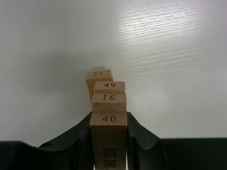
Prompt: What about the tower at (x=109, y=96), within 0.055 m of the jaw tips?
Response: yes

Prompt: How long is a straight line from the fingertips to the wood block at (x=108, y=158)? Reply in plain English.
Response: The gap from the gripper tips to the wood block at (x=108, y=158) is around 0.042 m.

